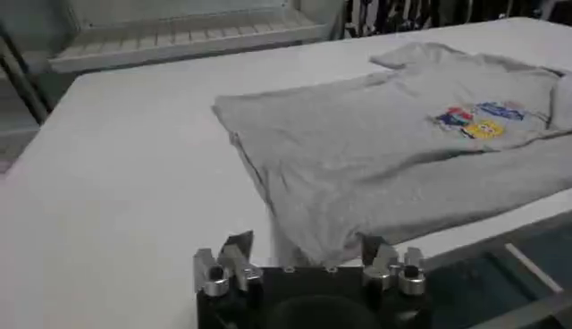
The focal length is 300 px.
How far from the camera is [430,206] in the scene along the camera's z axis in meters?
0.292

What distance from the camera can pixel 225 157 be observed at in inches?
14.53

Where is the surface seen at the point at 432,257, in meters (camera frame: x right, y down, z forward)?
(0.124, 0.077, 0.251)

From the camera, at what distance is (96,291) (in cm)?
23.4

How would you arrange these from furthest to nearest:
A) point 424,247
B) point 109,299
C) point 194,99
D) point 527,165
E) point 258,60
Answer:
point 258,60
point 194,99
point 527,165
point 424,247
point 109,299

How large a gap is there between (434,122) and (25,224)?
0.499 m

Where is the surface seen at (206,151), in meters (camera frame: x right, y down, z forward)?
(-0.104, -0.022, 0.381)

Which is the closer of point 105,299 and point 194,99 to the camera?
point 105,299

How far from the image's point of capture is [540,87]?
0.488 metres

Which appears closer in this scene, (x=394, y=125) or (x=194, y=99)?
(x=394, y=125)

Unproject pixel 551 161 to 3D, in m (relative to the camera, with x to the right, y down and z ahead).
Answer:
(0.311, -0.008, 0.344)

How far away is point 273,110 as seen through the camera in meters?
0.455

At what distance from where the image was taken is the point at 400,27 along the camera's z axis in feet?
4.273

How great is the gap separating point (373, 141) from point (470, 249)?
16.7cm

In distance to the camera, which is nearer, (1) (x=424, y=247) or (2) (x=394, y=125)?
(1) (x=424, y=247)

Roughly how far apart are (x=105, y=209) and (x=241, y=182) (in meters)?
0.143

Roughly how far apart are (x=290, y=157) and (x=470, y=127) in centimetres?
25.1

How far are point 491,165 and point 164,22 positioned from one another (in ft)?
4.144

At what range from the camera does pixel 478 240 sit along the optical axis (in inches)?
10.29

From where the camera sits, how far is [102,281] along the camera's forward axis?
0.242 m

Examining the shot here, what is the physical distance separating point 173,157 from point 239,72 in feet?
0.916

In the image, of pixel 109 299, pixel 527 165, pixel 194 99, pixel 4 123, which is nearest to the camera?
pixel 109 299

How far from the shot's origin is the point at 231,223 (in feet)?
0.932
